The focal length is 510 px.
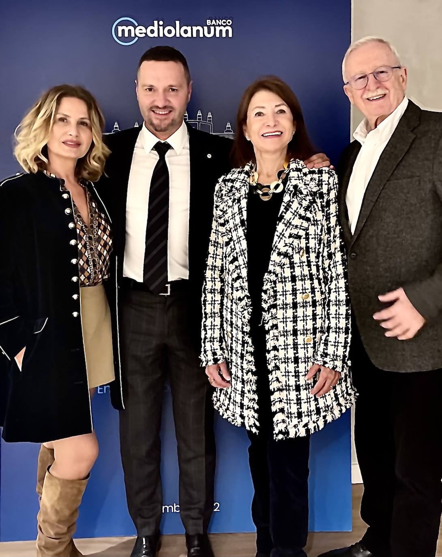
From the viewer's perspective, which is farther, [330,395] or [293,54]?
[293,54]

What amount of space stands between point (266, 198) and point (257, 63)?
754mm

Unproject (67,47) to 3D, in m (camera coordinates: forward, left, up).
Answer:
(2.23, 0.67, 1.00)

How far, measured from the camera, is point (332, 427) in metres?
2.44

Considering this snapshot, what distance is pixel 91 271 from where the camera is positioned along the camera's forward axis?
1974 millimetres

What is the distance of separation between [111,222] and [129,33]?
84 cm

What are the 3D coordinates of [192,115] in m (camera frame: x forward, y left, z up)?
(2.32, 0.13, 0.74)

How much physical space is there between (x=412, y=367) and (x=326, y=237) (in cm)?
54

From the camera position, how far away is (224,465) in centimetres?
246

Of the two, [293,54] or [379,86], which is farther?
[293,54]

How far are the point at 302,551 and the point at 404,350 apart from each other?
0.87 m

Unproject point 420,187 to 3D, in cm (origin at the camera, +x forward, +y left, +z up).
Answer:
(174, -67, 31)

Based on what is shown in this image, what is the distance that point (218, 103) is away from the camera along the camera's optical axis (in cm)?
230

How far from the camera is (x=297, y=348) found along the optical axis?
5.97 ft

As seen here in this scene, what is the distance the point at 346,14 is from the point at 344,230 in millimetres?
1026

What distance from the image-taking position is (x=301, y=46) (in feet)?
7.39

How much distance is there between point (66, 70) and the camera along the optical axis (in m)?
2.25

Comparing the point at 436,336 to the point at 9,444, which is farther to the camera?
the point at 9,444

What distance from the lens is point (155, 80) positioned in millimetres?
2047

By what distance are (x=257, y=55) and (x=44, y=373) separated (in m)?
1.60

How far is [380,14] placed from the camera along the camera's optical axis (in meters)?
2.61
